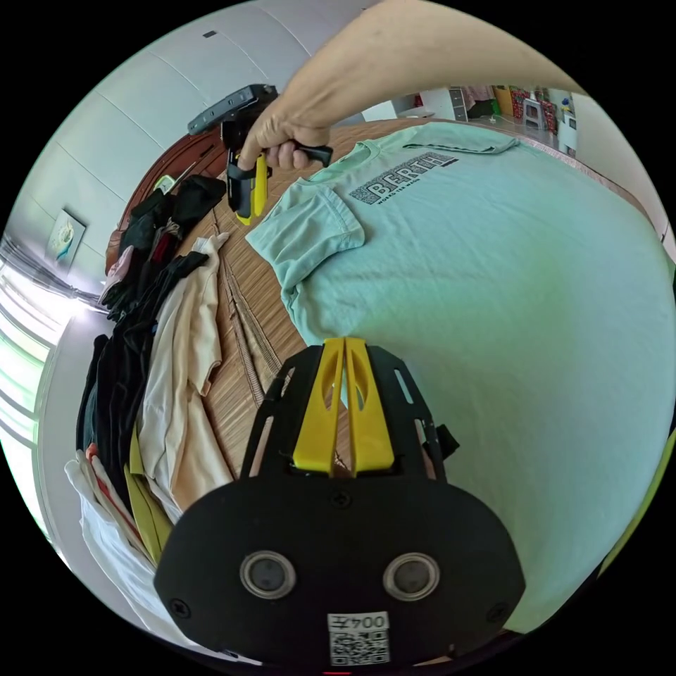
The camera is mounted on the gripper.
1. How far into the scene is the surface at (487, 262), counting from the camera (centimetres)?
16.7 centimetres
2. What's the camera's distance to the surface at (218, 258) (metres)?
0.421 metres
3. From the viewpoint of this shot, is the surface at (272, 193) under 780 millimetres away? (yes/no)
yes
